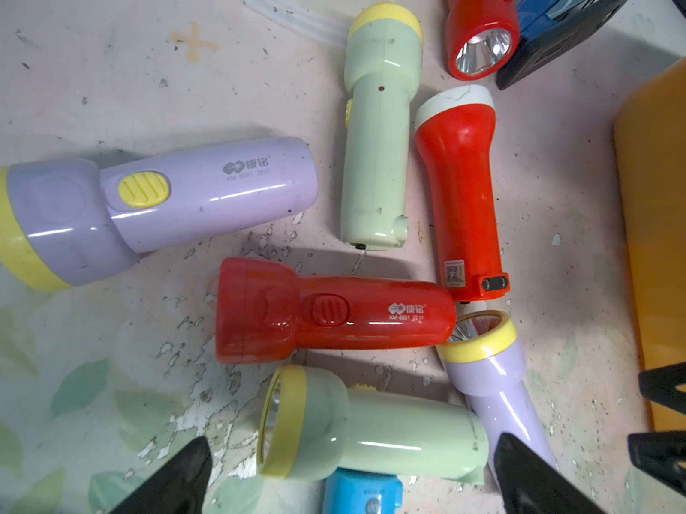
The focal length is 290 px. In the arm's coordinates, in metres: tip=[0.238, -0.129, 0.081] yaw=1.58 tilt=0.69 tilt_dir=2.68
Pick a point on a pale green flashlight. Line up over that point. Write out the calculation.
Pale green flashlight: at (372, 431)
Spot straight below the gripper: (328, 410)
Gap right in the picture ≈ 0.024 m
Gap up in the picture ≈ -0.012 m
Picture right, in the arm's axes = (cos(yaw), sin(yaw)) = (cos(1.58), sin(1.58)) = (-0.009, 1.000)
Picture up, in the arm's axes = (-sin(yaw), cos(yaw)) = (-1.000, -0.009)
Move = gap right * picture right + gap up * picture up = 0.024 * (-0.009, 1.000) + (-0.012) * (-1.000, -0.009) = (0.012, 0.024) m
Goal = tip + move = (0.238, -0.129) + (0.012, 0.024) = (0.250, -0.105) m
Distance to move = sqrt(0.012^2 + 0.024^2) = 0.027 m
Lined up already (within 0.02 m)? 0.027 >= 0.02, so no
